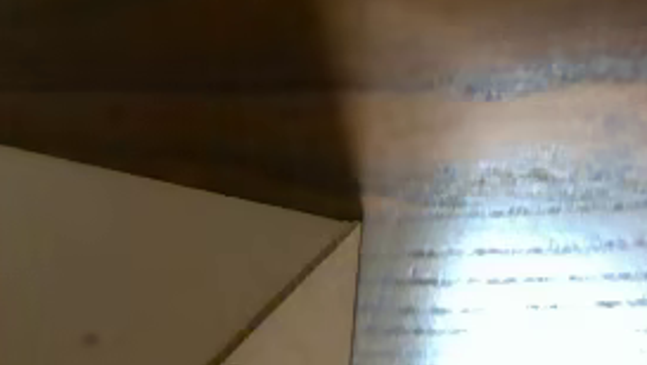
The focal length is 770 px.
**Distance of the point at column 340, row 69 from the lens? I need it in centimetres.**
It's 15.0 cm away.

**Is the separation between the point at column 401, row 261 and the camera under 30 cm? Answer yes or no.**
Yes

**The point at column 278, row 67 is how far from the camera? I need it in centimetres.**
About 15.5 cm.

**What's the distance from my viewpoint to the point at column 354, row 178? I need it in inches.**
That's 6.1 in.

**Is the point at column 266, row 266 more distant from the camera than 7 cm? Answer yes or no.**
Yes

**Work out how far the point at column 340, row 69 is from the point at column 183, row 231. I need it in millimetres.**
Around 44 mm, point to point.

